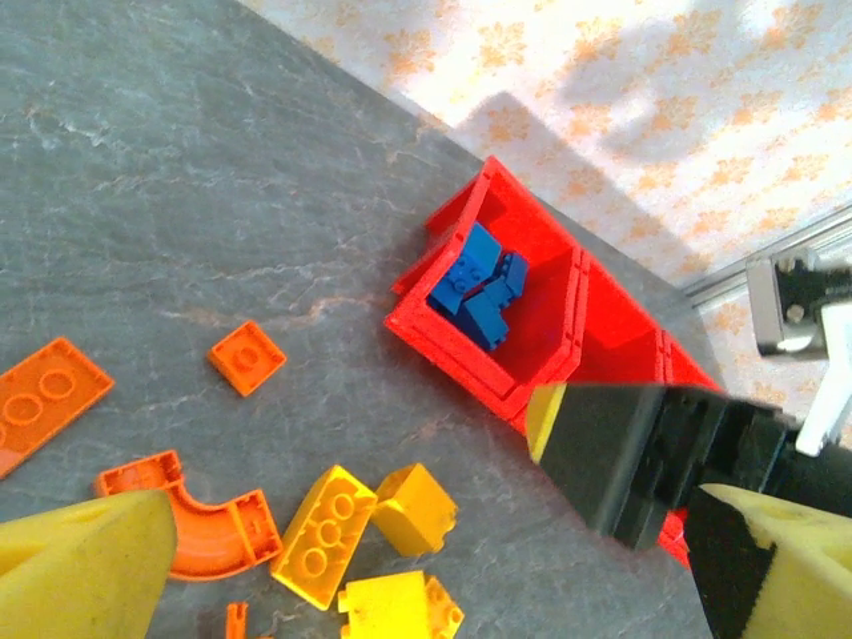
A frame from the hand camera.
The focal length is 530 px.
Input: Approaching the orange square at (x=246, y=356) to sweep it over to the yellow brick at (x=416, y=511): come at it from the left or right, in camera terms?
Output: left
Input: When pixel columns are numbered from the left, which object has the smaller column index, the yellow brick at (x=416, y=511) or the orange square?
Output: the orange square
